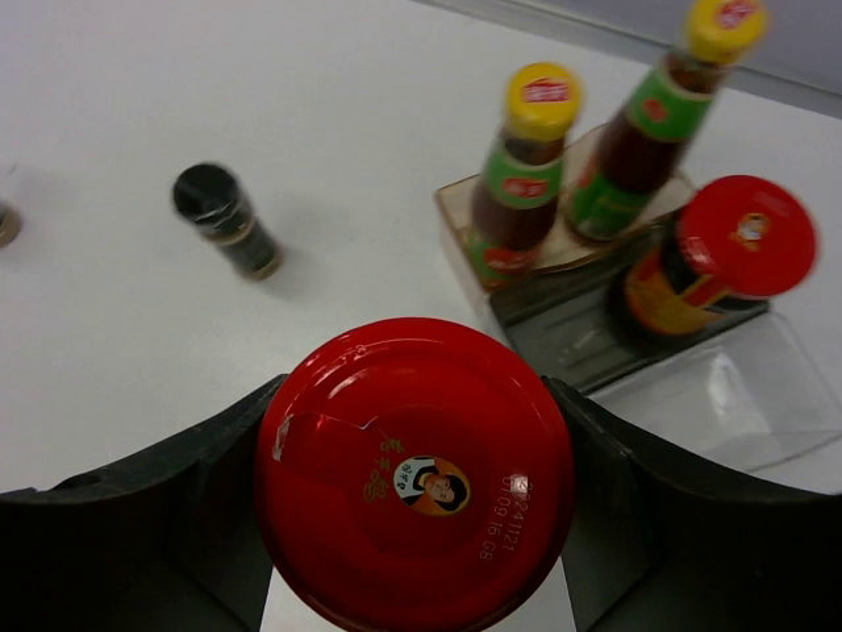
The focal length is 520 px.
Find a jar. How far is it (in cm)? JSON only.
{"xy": [738, 246], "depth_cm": 24.8}
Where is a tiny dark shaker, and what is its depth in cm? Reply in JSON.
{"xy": [208, 196], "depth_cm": 30.2}
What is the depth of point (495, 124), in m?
0.434
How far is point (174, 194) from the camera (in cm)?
30.3
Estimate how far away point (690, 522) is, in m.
0.063
